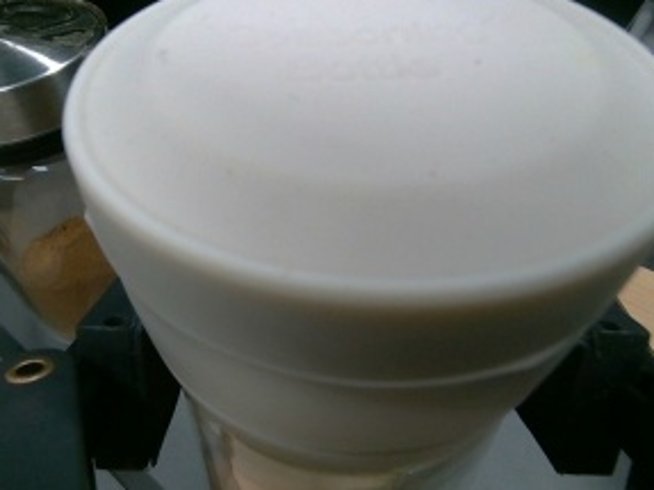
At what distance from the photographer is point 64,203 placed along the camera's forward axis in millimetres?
132

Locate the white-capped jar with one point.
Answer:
[381, 229]

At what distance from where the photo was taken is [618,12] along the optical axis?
1.806 m

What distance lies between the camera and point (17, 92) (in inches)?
4.25

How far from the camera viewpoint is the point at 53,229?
0.135 meters

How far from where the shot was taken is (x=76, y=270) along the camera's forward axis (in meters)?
0.148

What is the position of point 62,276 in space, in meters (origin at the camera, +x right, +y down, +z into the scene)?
(-0.082, 0.010, 0.149)

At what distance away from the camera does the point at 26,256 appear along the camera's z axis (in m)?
0.140

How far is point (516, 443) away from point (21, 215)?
16.7 centimetres

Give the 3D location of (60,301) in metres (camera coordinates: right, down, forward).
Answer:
(-0.088, 0.019, 0.157)

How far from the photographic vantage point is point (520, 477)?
6.32 inches

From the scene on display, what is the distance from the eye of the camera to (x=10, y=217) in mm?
129

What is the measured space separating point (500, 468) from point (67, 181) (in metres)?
0.157
